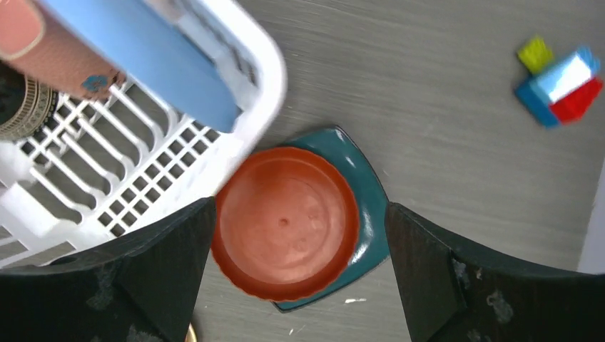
[request] Figure out the distance from the fingertips to the teal plate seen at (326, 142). (in cm) Digits only.
[reply] 22
[request] Figure out the distance from the fingertips to the dish rack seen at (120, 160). (in cm) Digits only.
[reply] 31
